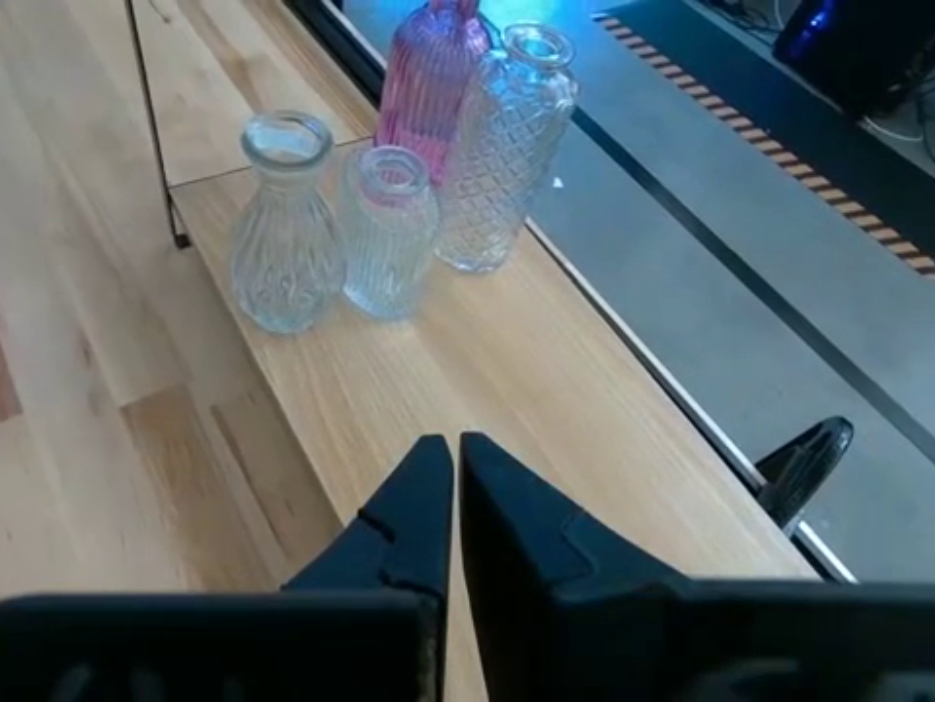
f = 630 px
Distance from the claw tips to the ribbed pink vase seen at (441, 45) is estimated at thirty centimetres.
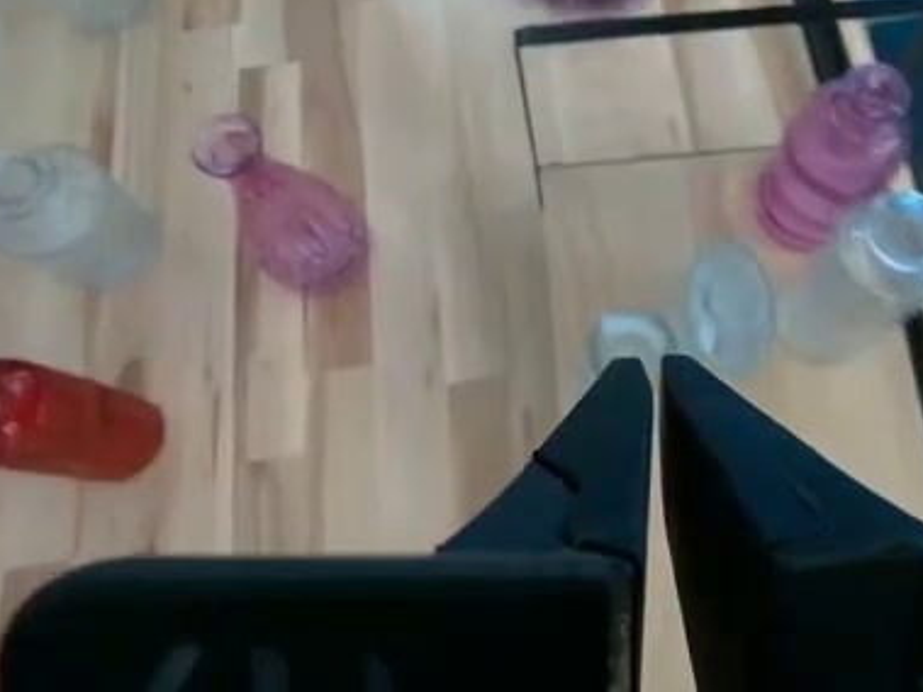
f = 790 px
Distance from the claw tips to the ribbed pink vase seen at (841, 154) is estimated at thirty centimetres.
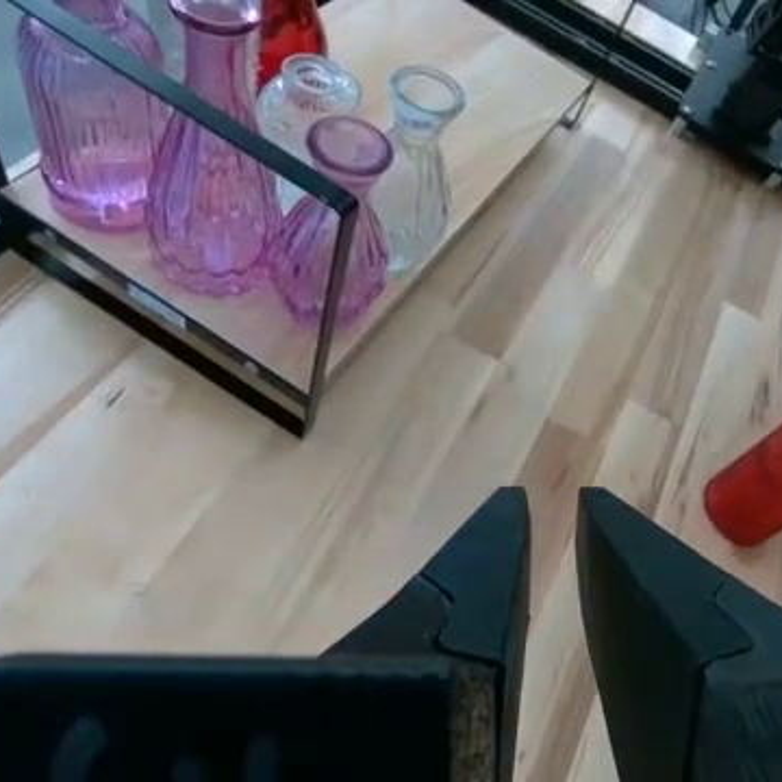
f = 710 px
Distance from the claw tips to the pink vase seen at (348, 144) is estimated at twenty-four centimetres.
